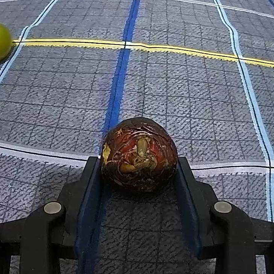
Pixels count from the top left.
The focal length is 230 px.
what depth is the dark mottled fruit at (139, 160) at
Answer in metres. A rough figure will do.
0.10 m
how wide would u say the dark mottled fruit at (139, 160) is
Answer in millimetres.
37 mm
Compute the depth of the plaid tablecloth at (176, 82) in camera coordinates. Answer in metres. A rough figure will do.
0.17 m
